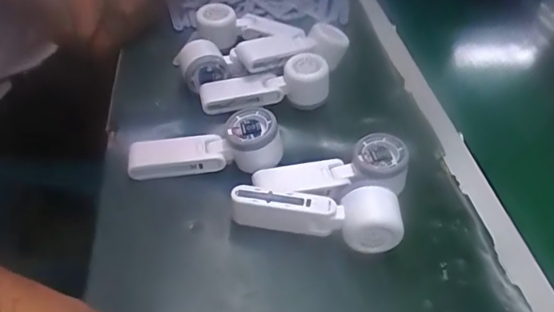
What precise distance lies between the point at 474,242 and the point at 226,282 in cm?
25.8

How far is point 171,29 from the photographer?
0.641 m

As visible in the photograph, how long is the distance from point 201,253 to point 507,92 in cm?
69.4

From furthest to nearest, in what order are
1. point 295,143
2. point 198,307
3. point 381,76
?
point 381,76 → point 295,143 → point 198,307

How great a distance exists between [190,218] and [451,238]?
269mm

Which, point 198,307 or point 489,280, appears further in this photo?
point 489,280

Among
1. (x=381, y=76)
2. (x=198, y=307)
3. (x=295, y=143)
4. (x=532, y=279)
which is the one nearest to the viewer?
(x=198, y=307)

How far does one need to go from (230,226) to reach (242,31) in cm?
28.7

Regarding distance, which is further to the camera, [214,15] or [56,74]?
[56,74]

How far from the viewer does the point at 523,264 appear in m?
0.464

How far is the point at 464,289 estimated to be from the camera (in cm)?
44.7

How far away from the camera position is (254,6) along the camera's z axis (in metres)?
0.711

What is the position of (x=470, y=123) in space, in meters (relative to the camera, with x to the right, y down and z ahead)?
(0.402, -0.067, 0.967)

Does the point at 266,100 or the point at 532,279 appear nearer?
the point at 532,279

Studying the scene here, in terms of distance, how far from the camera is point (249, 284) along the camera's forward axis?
42.1cm

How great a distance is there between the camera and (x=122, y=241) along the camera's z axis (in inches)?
18.10

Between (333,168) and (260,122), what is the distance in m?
0.093

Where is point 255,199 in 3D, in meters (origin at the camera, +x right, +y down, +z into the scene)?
(-0.021, 0.042, 0.453)

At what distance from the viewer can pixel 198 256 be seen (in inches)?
17.34

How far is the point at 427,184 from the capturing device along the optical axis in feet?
1.740

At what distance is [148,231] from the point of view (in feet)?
1.513

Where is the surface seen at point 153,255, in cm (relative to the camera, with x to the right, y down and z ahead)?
(-11.9, 9.6, 44.8)

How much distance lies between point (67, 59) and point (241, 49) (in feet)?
0.930
